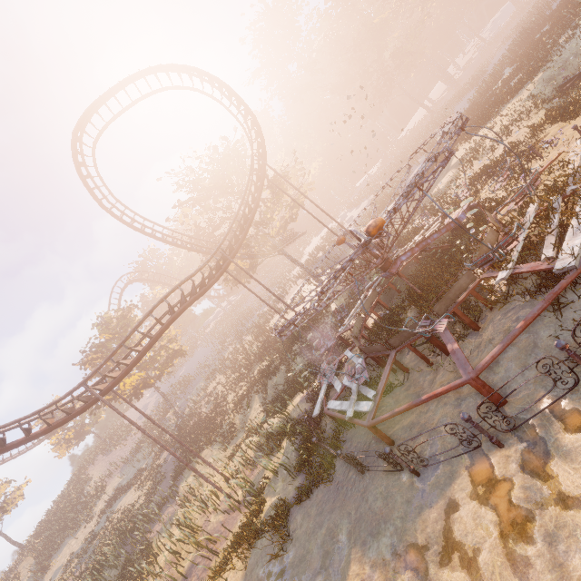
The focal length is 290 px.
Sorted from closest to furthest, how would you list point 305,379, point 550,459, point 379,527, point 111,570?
point 550,459
point 379,527
point 305,379
point 111,570

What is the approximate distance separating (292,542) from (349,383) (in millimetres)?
4992

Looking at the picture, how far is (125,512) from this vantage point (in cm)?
2769

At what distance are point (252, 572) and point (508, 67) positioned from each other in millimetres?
44698

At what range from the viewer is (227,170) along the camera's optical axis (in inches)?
1187

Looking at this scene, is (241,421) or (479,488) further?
(241,421)

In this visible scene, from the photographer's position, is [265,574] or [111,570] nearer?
[265,574]

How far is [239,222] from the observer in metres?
20.3

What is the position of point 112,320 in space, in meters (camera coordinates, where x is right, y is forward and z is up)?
(-20.13, 32.78, -3.33)

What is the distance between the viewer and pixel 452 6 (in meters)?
65.4

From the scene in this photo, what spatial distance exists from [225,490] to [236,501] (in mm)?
2734

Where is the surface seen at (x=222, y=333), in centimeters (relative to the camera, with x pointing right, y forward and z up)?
(-1264, 5431, -806)

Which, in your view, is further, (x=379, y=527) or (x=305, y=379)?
(x=305, y=379)

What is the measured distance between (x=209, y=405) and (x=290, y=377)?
1680 cm

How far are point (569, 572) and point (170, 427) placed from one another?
139 ft

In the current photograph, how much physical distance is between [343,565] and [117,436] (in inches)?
2291

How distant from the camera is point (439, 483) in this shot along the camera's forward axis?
601 centimetres

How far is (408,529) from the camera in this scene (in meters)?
5.88

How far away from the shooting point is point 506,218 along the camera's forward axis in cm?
1070

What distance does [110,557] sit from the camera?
20.7m

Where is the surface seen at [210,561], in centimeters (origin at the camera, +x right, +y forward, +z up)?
(-346, 1252, -1168)

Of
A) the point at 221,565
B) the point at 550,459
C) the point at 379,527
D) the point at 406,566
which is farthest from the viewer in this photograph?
the point at 221,565

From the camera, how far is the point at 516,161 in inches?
500
